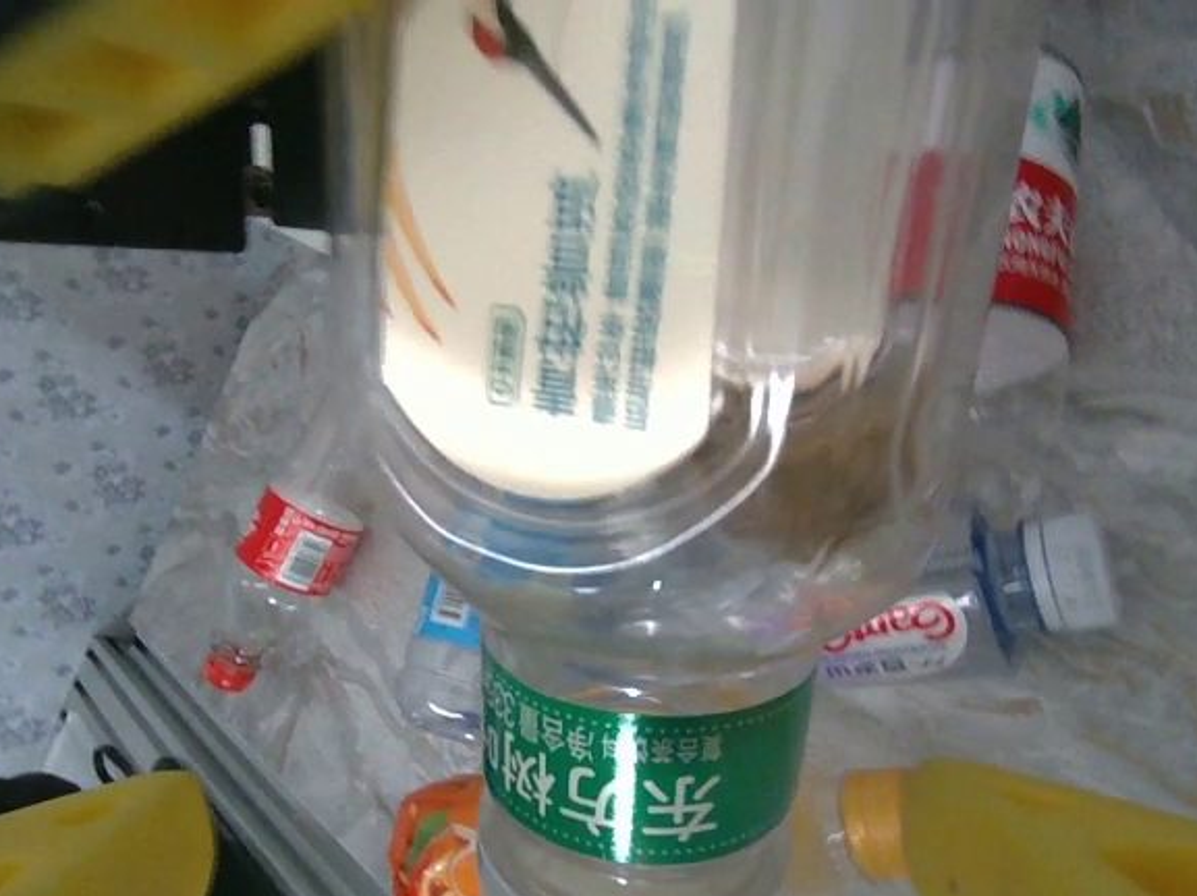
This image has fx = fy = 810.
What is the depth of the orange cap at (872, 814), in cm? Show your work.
Actual size ≈ 2.9 cm
Edges: (871, 771), (876, 879)
Size in the image = √((876 - 871)² + (879 - 771)²) = 108 px
Depth = focal length × actual size / size in the image = 810 × 2.9 / 108 = 21.8 cm
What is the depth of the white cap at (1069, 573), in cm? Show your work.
Actual size ≈ 3.1 cm
Edges: (1056, 516), (1083, 629)
Size in the image = √((1083 - 1056)² + (629 - 516)²) = 116 px
Depth = focal length × actual size / size in the image = 810 × 3.1 / 116 = 21.6 cm
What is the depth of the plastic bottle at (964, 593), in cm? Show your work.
Actual size ≈ 3.7 cm
Edges: (960, 544), (972, 672)
Size in the image = √((972 - 960)² + (672 - 544)²) = 129 px
Depth = focal length × actual size / size in the image = 810 × 3.7 / 129 = 23.2 cm
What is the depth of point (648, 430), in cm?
6.7
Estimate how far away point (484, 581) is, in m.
0.08
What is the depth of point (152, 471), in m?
0.74
